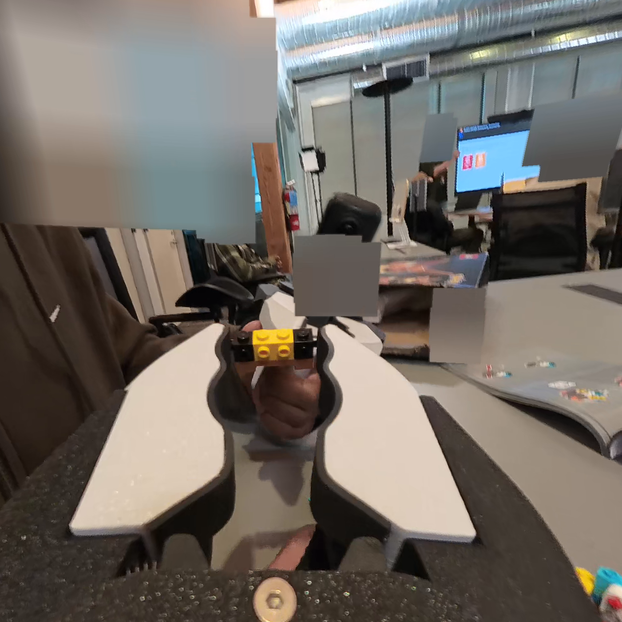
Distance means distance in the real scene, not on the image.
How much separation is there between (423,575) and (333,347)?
67 millimetres

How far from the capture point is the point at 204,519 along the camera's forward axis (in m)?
0.07

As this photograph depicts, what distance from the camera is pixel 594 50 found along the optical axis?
18.673 feet

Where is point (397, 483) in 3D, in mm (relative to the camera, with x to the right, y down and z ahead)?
(17, 35, 70)

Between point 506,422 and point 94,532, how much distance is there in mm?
338

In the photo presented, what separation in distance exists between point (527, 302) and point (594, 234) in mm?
1870

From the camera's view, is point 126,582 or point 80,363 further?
point 80,363

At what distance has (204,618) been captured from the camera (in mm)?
42

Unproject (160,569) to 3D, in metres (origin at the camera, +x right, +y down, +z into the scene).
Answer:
(-0.025, 0.043, 0.053)

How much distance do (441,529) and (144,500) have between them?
0.06m

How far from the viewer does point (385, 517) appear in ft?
0.21

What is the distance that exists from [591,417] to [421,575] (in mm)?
296

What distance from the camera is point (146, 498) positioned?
0.06 meters

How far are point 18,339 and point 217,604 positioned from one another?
0.25 metres

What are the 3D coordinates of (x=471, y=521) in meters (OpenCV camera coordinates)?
(0.029, 0.039, 0.065)

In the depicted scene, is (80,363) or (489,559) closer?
(489,559)

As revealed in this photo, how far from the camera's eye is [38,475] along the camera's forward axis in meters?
0.06

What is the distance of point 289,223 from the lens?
10.132ft

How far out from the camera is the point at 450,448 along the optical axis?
0.08m

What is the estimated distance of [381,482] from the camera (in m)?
0.07
